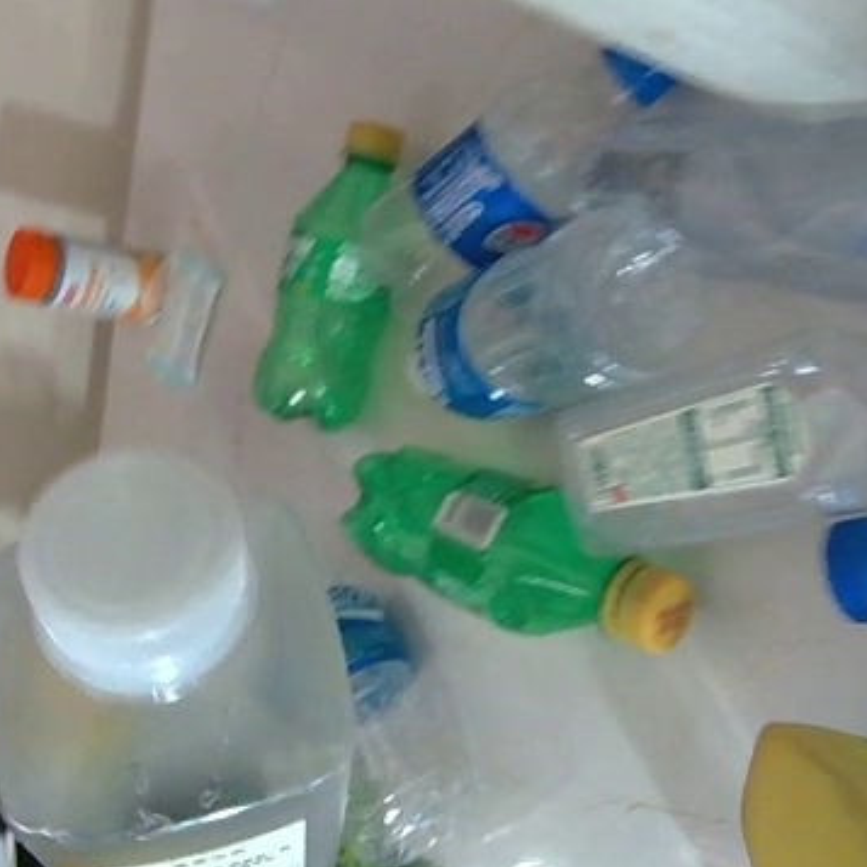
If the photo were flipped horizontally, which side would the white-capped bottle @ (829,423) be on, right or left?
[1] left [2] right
[1] left
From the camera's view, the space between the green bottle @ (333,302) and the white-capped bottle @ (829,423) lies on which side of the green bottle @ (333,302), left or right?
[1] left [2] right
[2] right
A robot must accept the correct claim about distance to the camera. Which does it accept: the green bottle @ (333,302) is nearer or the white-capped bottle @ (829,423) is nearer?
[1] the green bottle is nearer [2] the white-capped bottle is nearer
[2] the white-capped bottle is nearer
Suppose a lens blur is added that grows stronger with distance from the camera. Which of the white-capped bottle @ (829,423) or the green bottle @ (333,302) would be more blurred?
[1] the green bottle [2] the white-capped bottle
[1] the green bottle
